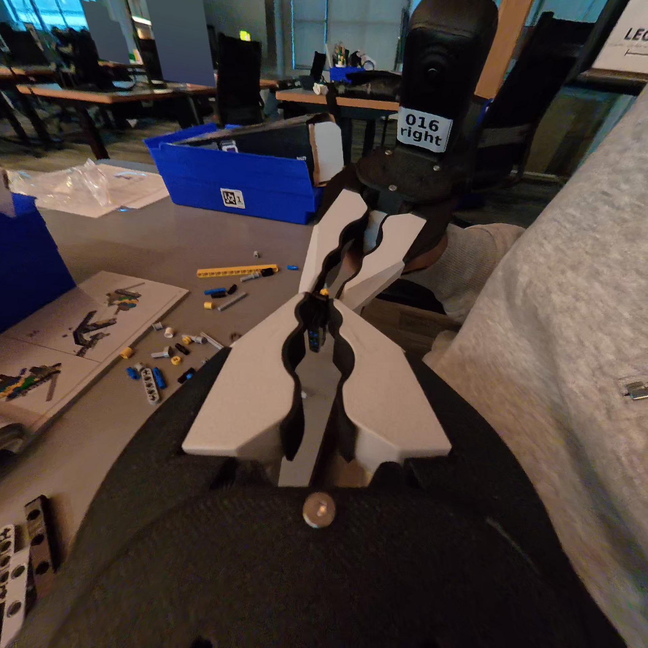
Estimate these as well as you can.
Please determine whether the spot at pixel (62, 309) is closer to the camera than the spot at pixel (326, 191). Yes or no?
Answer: no
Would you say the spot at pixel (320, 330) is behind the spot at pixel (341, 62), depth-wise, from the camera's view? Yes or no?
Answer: no
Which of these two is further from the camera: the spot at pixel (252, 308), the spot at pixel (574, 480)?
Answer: spot at pixel (252, 308)
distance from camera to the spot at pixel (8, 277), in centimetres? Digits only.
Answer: 26
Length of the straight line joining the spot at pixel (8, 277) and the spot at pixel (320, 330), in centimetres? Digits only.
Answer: 32
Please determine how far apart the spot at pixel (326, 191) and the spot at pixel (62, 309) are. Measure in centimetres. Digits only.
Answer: 31
